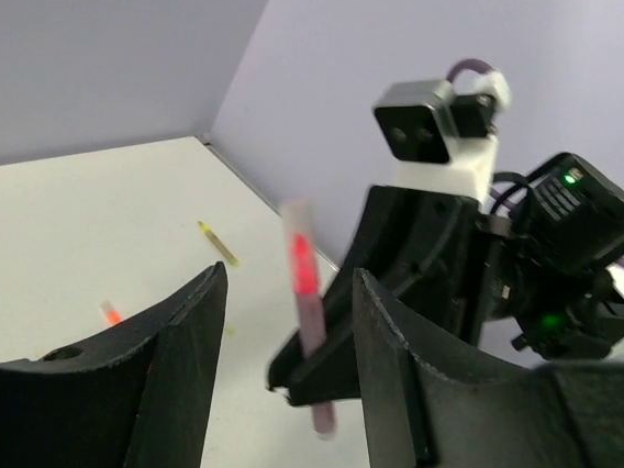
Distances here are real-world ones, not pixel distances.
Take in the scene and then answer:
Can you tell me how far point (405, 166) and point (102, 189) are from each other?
1.909 feet

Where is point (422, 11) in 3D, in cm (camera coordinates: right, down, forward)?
(18.1, -36.5, 69.6)

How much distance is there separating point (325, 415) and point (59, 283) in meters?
0.470

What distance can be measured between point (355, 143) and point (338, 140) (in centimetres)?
3.5

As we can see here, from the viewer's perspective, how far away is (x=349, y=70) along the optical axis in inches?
30.96

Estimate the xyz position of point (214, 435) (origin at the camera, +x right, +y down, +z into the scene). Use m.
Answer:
(-0.114, 0.237, 0.505)

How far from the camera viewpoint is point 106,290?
564mm

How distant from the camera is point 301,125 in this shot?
34.22 inches

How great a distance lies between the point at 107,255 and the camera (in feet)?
1.975

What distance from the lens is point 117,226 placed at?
648 millimetres

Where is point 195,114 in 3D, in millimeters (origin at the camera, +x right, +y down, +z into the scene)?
(-247, -251, 897)

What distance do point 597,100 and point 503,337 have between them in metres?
0.423

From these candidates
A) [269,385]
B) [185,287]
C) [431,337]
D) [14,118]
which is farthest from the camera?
[14,118]

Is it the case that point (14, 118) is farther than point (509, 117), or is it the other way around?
point (509, 117)

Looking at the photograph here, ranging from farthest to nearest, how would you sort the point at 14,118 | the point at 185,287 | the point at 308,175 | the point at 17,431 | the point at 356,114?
the point at 308,175
the point at 356,114
the point at 14,118
the point at 185,287
the point at 17,431

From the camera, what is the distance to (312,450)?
0.556m

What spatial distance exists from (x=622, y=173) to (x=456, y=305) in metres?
0.580

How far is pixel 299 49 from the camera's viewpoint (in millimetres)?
824

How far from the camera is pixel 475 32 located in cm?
66.8

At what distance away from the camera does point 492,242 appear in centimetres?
21.5

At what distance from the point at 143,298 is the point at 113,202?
186mm

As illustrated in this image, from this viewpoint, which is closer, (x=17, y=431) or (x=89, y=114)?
(x=17, y=431)

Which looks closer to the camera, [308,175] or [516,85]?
[516,85]
